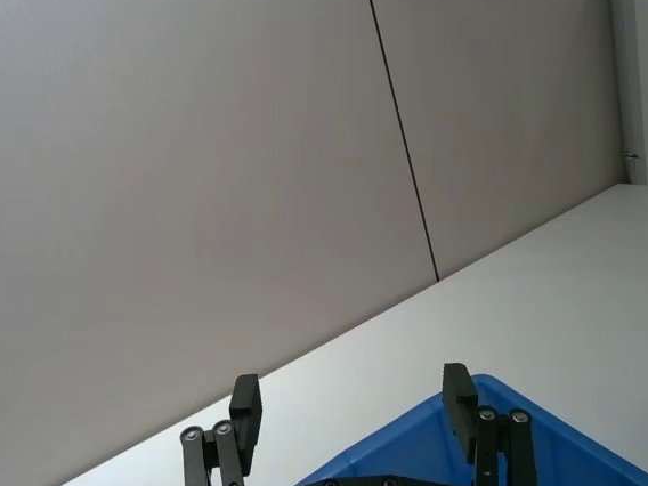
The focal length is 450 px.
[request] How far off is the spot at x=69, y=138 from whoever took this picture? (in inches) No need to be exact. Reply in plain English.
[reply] The spot at x=69, y=138 has a depth from the camera of 17 in.
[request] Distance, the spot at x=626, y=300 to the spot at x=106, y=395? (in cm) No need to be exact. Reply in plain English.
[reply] The spot at x=106, y=395 lies at a distance from the spot at x=626, y=300 of about 57 cm.
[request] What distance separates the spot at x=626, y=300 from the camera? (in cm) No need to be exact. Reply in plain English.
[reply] In camera coordinates, the spot at x=626, y=300 has a depth of 49 cm.
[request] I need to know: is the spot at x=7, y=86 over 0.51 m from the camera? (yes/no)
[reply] No
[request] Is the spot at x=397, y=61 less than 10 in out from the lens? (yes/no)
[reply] No
